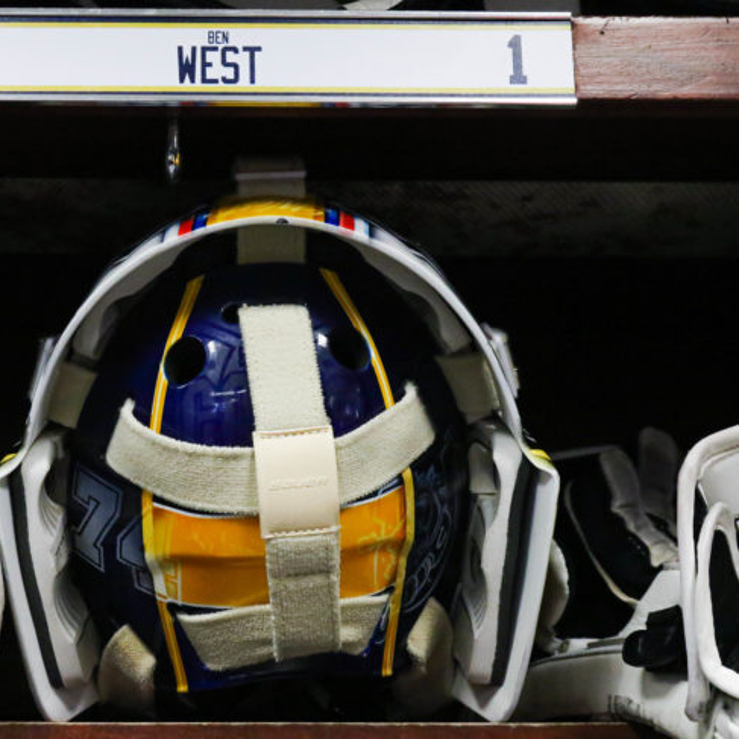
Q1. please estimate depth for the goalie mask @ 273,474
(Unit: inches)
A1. Somewhere near 35.9in.

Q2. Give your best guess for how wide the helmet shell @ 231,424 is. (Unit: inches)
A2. About 8.1in.

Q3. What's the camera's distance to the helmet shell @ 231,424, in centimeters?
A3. Around 93.3cm.

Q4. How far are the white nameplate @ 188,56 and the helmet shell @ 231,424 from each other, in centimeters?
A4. Looks like 17.6cm.

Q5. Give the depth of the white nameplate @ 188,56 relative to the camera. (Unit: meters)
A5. 0.936m from the camera.

